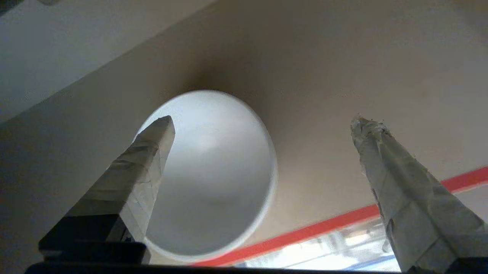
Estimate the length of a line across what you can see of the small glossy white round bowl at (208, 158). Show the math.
Actual size: about 11.8 cm
Edges: (204, 90), (214, 257)
Size in the image = sqrt((214 - 204)^2 + (257 - 90)^2) = 167 px
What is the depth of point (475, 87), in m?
0.184
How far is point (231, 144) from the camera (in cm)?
20.7
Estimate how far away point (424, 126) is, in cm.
18.9
